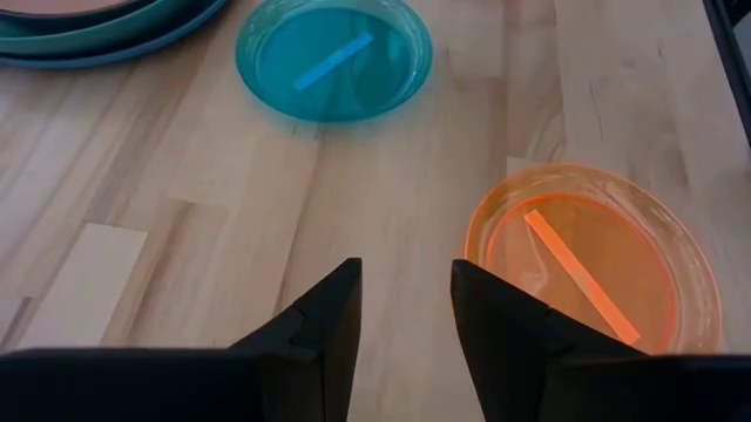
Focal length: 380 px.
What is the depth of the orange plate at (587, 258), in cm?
23.8
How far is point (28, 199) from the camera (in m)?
0.24
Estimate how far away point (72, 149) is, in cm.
26.3
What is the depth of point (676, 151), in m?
0.29
